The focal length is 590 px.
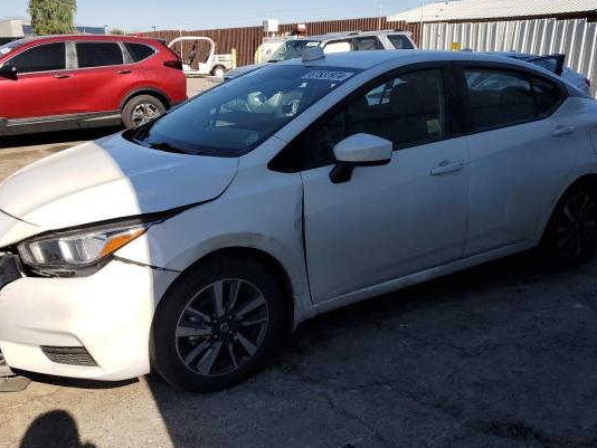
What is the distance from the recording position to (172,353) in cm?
272

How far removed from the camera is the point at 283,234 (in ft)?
9.50

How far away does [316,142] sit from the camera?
10.1ft

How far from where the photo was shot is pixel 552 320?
368cm

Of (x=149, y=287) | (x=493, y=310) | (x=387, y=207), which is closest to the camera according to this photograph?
(x=149, y=287)

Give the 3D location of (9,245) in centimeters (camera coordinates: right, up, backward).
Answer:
(-131, -10, -267)

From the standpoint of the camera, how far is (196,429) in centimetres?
267

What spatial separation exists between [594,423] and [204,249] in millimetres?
1929

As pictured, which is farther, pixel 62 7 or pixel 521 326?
pixel 62 7

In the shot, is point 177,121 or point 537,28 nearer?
point 177,121

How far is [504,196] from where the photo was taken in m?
3.72

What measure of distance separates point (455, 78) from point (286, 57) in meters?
8.60

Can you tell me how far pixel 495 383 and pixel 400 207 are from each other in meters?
1.03

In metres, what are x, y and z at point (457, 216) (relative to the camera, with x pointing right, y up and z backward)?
(0.94, 0.05, -3.51)

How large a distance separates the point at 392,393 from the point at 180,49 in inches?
1282

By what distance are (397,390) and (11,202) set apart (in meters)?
2.12

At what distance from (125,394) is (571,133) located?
3.27 metres

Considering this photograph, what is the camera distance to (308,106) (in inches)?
124

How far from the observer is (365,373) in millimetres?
3100

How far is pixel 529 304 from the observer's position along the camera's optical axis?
153 inches

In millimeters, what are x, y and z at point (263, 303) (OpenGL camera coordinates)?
(-175, -394, -2938)

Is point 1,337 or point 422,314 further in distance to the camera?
point 422,314

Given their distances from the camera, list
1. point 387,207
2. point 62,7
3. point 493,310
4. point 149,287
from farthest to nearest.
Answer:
point 62,7 → point 493,310 → point 387,207 → point 149,287
